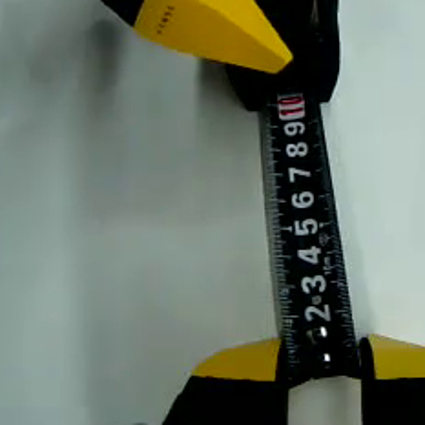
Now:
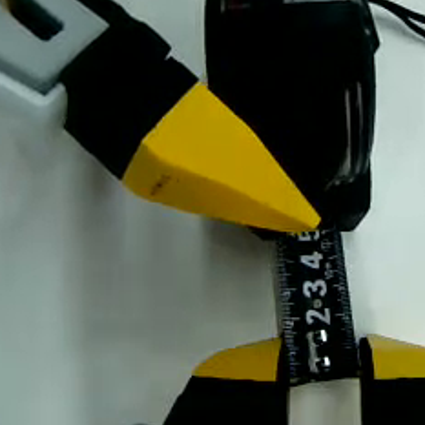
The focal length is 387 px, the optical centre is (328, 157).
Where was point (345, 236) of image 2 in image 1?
[323, 107]
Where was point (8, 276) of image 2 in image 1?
[14, 176]
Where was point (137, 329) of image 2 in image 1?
[133, 201]
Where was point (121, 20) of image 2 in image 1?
out of view
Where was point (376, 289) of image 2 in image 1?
[351, 151]
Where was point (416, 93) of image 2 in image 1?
out of view
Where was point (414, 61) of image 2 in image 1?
out of view
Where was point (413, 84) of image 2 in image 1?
out of view
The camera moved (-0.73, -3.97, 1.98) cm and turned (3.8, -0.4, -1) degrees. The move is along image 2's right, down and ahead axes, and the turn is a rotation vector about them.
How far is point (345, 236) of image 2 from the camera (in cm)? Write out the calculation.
In image 1: (323, 107)
Lens distortion: small
Corrected for the turn = (323, 107) rotated by (-3.8, 0.4, 1) degrees = (326, 133)
Disparity in y = 133 - 236 = -103 px
Pixels from centre = 133 - 157 = -24 px
Depth = (focal length × move down - pixels from centre × move ahead) / disparity = (387 × (-3.97) - (-24) × 1.98) / (-103) = (-1536.39 - (-47.52)) / (-103) = -1488.87 / (-103) = 14.5 cm
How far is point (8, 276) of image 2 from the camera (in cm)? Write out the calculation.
In image 1: (14, 176)
Lens distortion: too large to triangulate
Depth ≈ 13.1 cm
